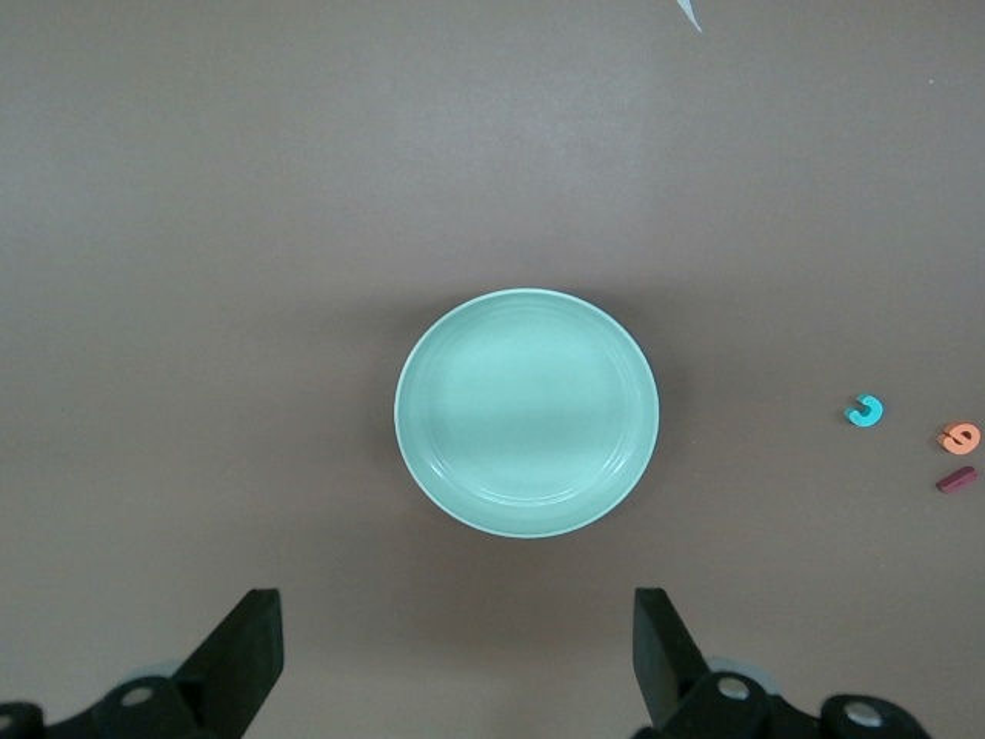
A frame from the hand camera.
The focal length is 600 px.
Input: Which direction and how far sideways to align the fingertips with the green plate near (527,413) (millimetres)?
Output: right: 33 mm
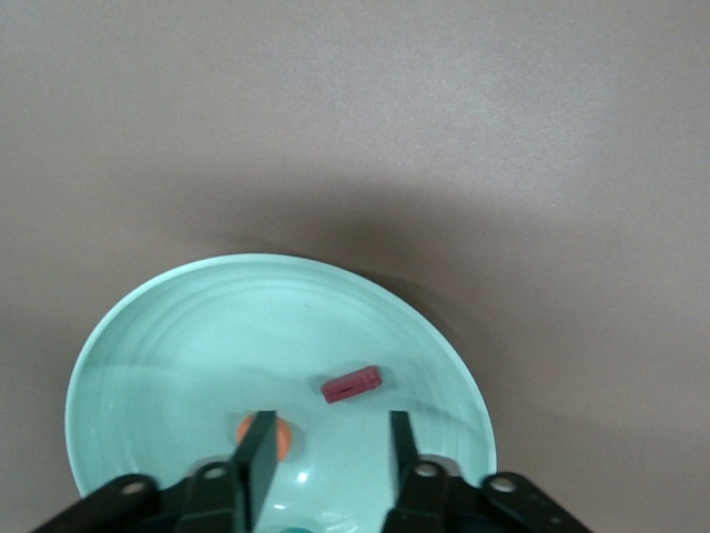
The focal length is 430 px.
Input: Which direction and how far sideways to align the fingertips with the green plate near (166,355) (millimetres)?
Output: left: 81 mm
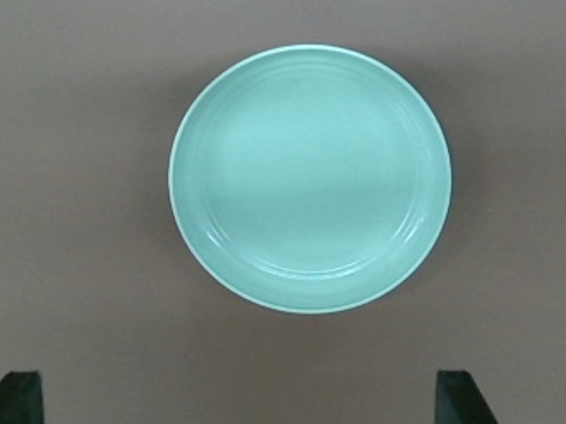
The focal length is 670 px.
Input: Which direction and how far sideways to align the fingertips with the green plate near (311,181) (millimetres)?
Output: right: 30 mm
